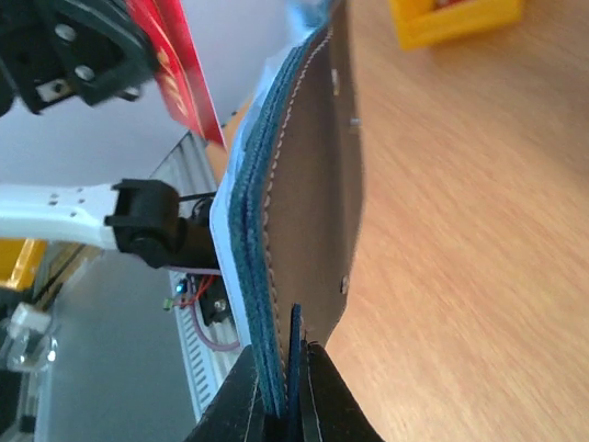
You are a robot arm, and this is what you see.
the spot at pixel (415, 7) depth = 46.9 cm.
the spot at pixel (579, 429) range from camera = 26.6 cm.
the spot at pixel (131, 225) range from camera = 46.1 cm.
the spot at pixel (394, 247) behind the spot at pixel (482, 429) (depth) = 10.7 cm.
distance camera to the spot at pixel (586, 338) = 28.2 cm.
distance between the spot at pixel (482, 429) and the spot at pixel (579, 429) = 5.8 cm.
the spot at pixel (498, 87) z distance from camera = 40.3 cm.
